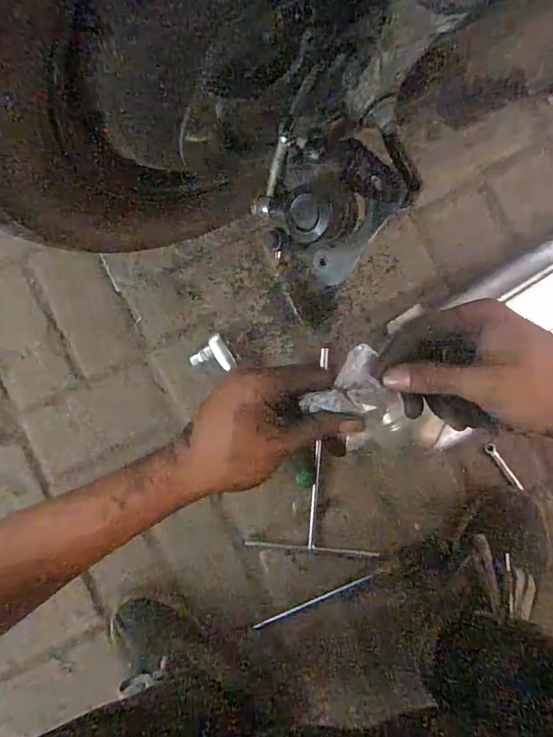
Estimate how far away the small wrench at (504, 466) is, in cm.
61.2
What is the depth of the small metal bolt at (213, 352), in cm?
63.6
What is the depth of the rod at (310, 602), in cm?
62.2
